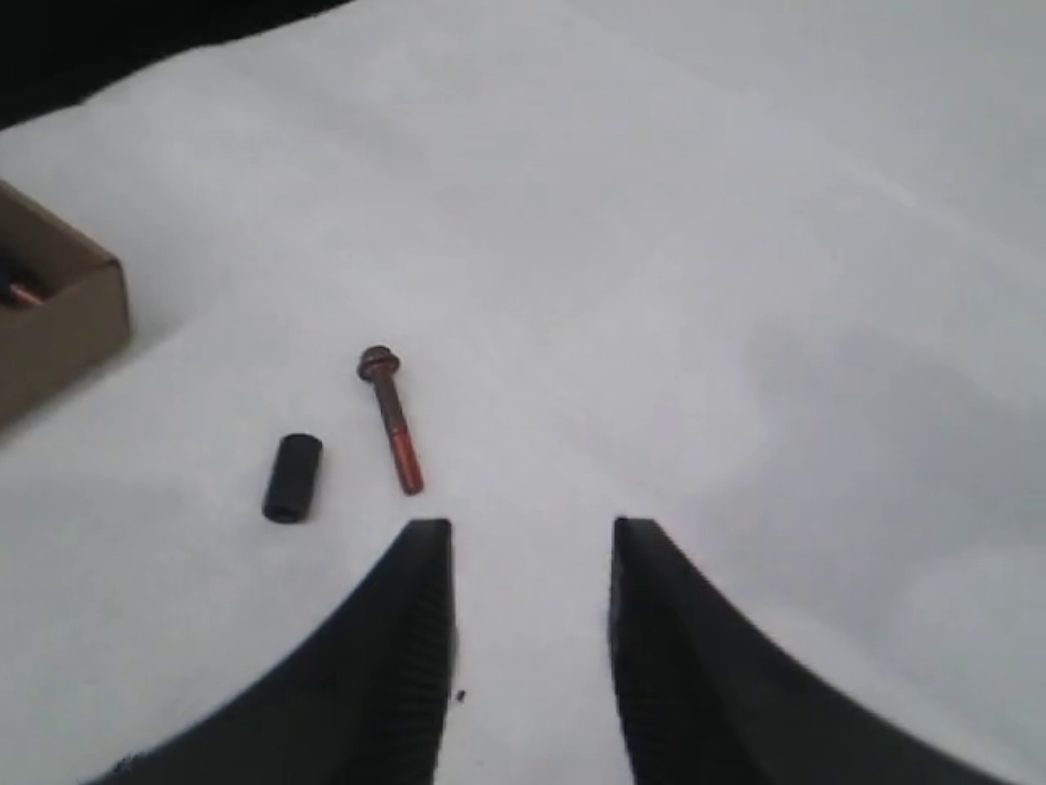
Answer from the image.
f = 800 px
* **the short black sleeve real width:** 0.017 m
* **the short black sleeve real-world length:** 0.036 m
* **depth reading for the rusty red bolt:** 0.338 m
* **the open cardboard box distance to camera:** 0.311 m
